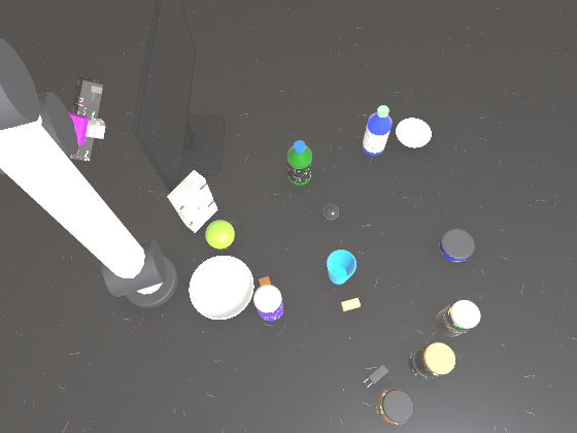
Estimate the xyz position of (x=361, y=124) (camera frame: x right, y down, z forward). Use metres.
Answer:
(0.225, -0.286, 1.350)

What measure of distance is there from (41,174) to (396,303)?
85.8cm

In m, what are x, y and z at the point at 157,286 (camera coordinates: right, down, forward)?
(-0.336, 0.178, 1.111)

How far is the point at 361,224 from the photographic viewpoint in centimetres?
121.9

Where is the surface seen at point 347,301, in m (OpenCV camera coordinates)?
(0.150, 0.215, 1.113)

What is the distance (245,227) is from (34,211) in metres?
0.627

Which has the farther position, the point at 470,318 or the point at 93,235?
the point at 470,318

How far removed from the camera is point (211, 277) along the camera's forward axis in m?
1.164

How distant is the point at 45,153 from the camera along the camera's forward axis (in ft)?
2.078

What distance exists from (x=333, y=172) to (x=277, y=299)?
0.446 metres

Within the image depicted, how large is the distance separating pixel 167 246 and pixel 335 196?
49.5cm

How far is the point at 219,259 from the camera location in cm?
115.5

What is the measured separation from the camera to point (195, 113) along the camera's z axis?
53.95 inches

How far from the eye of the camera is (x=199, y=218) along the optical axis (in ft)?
3.889

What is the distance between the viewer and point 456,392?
1046 mm

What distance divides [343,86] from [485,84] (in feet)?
1.483

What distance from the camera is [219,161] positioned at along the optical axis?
1.299 metres

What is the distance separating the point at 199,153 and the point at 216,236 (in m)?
0.310

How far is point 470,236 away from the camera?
1160 millimetres
